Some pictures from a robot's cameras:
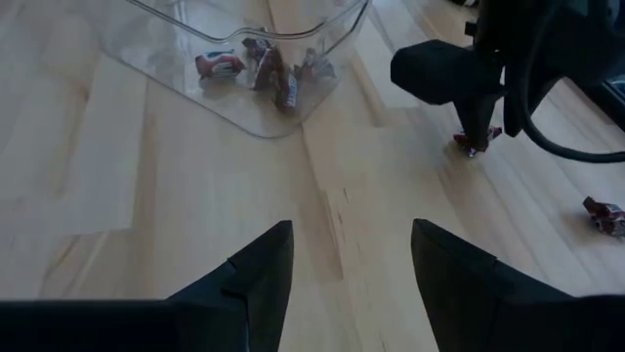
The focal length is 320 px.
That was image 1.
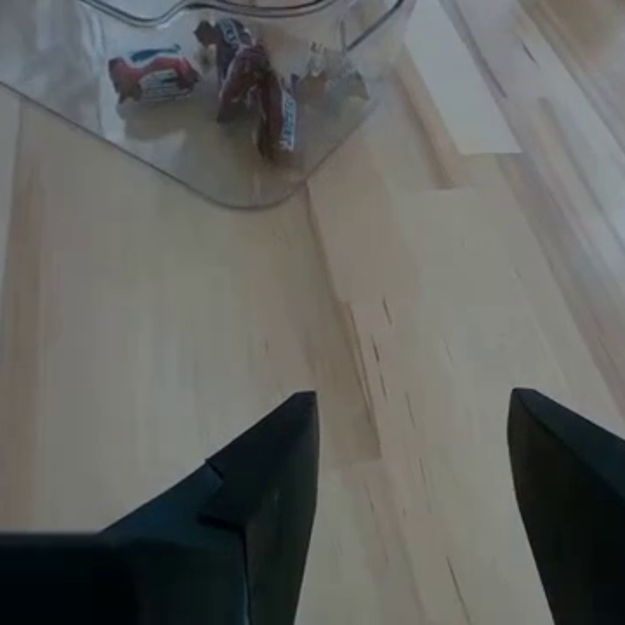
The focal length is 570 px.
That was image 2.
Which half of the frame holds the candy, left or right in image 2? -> Left.
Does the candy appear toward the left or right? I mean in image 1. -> Left.
